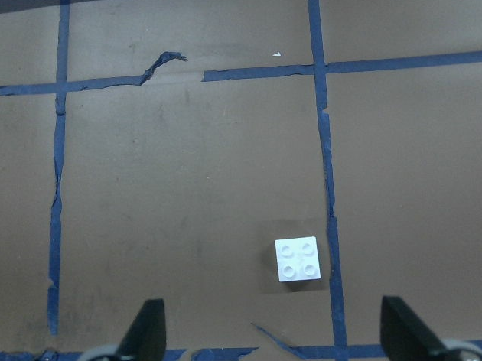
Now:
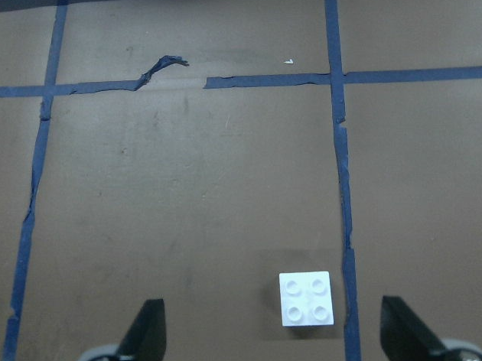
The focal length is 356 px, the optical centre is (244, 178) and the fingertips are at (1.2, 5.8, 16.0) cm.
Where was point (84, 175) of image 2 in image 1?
[101, 163]
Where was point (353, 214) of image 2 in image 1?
[335, 188]
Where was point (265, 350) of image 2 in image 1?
[266, 301]
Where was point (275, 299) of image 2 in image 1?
[272, 261]
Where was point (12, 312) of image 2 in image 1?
[51, 283]
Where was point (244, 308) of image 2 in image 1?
[247, 269]
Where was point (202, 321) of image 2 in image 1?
[212, 282]
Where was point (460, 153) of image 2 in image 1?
[426, 133]
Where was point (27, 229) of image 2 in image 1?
[56, 212]
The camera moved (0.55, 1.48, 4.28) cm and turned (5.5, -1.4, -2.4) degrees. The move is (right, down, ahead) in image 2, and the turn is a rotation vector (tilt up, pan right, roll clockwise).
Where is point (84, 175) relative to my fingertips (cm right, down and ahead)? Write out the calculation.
In image 1: (101, 163)
Lens distortion: small
Corrected for the turn = (101, 163) rotated by (-5.5, 1.4, 2.4) degrees = (111, 191)
Disparity in x = 111 - 84 = 27 px
Pixels from centre = 111 - 244 = -133 px
Depth = (focal length · move right - pixels from centre · move ahead) / disparity = (356 · 0.55 - (-133) · 4.28) / 27 = (195.8 - (-569.24)) / 27 = 765.04 / 27 = 28.3 cm
Right of the camera = (x - centre x) · depth / focal length = (84 - 244) · 28.3 / 356 = -12.7 cm
Down from the camera = (y - centre y) · depth / focal length = (175 - 178) · 28.3 / 356 = -0.2 cm
Offset = (right, down, depth) - fingertips = (-12.7, -0.2, 28.3) - (1.2, 5.8, 16.0) = (-13.9, -6.0, 12.3) cm
Would the fingertips close on that exact spot? no
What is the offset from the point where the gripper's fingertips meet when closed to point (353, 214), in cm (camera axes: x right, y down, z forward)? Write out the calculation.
In image 1: (335, 188)
Lens distortion: small
Corrected for the turn = (335, 188) rotated by (-5.5, 1.4, 2.4) degrees = (344, 227)
Disparity in y = 227 - 214 = 13 px
Pixels from centre = 227 - 178 = 49 px
Depth = (focal length · move down - pixels from centre · move ahead) / disparity = (356 · 1.48 - 49 · 4.28) / 13 = (526.88 - 209.72) / 13 = 317.16 / 13 = 24.4 cm
Right of the camera = (x - centre x) · depth / focal length = (353 - 244) · 24.4 / 356 = 7.5 cm
Down from the camera = (y - centre y) · depth / focal length = (214 - 178) · 24.4 / 356 = 2.5 cm
Offset = (right, down, depth) - fingertips = (7.5, 2.5, 24.4) - (1.2, 5.8, 16.0) = (6.3, -3.3, 8.4) cm
Would the fingertips close on that exact spot? no
